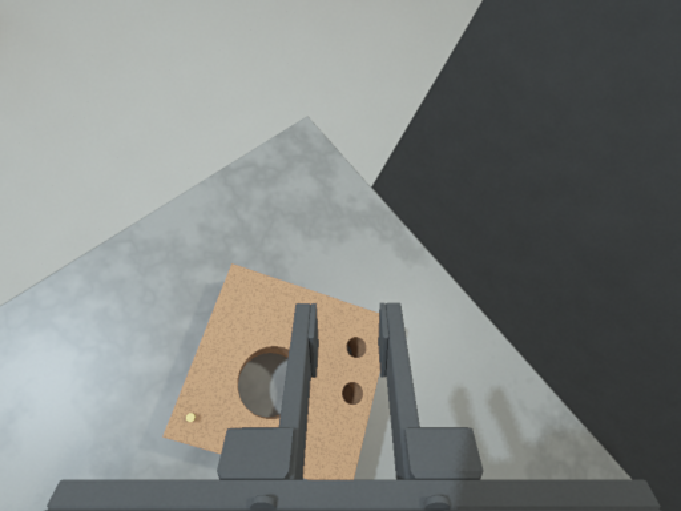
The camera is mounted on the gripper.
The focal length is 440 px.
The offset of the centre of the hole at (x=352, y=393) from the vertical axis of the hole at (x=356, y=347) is 35 millimeters.
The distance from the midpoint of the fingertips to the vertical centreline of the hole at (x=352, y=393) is 54 millimeters.
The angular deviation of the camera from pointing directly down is 22°.
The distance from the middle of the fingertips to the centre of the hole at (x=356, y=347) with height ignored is 57 millimeters.
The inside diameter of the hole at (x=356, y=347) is 17 millimeters.
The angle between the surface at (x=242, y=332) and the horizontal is 0°.
